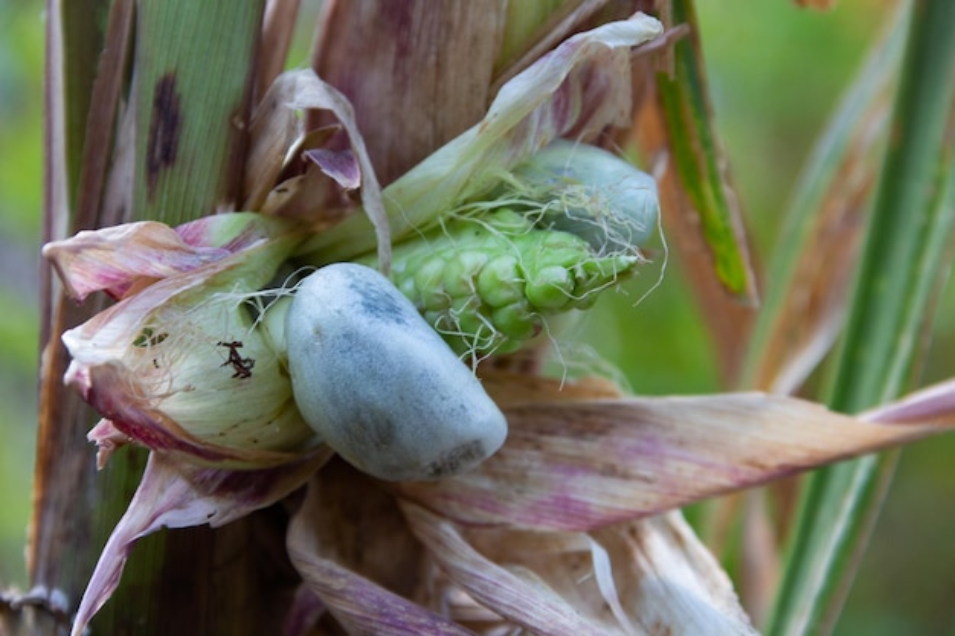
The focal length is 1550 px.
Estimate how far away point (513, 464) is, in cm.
28.2
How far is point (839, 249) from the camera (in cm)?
42.5
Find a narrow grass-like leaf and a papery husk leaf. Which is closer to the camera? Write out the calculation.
Narrow grass-like leaf: pixel (824, 231), depth: about 41.8 cm
Papery husk leaf: pixel (508, 133), depth: about 26.1 cm
Depths: 26.1 < 41.8
Closer to the camera: papery husk leaf
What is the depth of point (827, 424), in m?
0.288
